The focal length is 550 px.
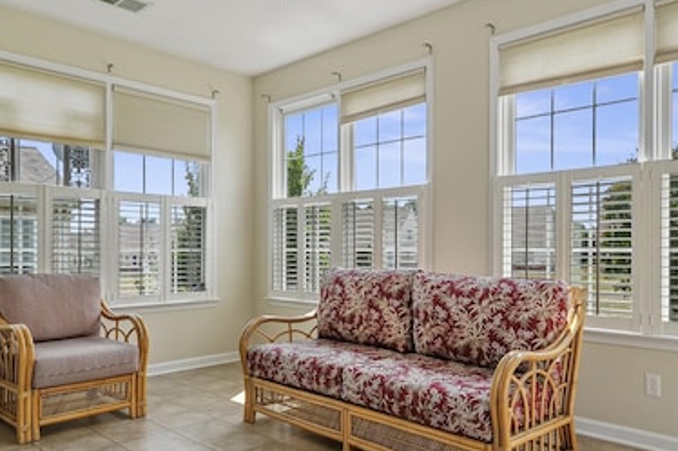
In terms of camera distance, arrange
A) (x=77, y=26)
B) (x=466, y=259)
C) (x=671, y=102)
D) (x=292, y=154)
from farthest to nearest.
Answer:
(x=292, y=154) > (x=77, y=26) > (x=466, y=259) > (x=671, y=102)

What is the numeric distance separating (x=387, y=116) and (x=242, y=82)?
1928mm

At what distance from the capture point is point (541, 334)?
2788 mm

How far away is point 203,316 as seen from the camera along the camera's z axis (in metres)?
5.44

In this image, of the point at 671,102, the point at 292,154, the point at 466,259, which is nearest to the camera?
the point at 671,102

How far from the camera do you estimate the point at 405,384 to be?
2.69 meters

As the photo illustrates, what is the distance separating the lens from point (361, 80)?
15.5 ft

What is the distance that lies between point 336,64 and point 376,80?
56 cm

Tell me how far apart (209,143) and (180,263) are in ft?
3.95

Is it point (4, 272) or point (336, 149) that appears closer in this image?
point (4, 272)

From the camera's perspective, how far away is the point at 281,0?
4.10 metres

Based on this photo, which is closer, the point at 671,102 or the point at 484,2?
the point at 671,102

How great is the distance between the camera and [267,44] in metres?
4.97

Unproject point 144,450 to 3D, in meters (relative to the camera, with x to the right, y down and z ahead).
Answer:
(-1.12, 1.31, 3.24)

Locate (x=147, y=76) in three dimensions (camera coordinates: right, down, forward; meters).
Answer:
(-1.69, -1.32, 5.14)

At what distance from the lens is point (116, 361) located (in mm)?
3738

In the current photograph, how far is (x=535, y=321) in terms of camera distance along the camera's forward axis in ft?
9.29

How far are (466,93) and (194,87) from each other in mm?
2766

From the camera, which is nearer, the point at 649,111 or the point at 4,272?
the point at 649,111

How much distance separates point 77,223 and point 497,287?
3.41 metres

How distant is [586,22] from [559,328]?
6.35 feet

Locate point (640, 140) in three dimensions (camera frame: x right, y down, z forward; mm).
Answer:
(1768, -496, 3141)

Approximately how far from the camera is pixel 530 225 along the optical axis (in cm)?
357
